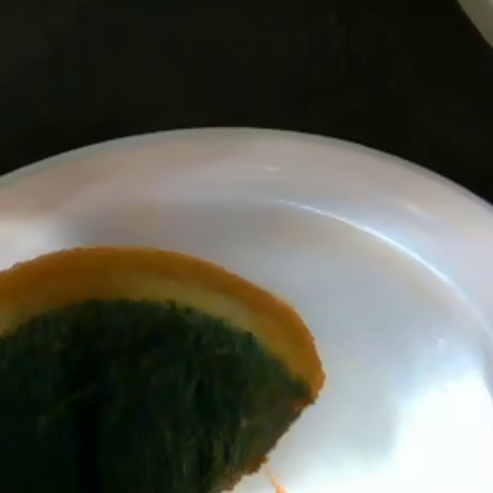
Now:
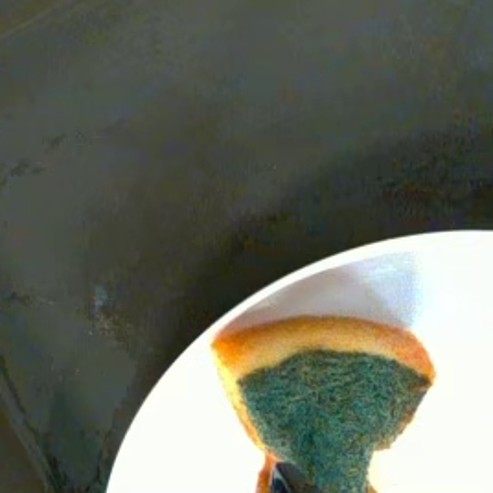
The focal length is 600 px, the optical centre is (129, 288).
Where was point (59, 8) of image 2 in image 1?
out of view
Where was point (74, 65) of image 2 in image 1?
out of view
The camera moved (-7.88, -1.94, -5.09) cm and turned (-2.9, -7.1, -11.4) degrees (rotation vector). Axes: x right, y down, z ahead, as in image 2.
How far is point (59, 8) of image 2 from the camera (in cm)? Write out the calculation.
In image 1: out of view, so can't triangulate
Estimated depth ≈ 16.1 cm
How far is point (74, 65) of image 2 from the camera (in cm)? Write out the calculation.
In image 1: out of view, so can't triangulate
Estimated depth ≈ 16.4 cm
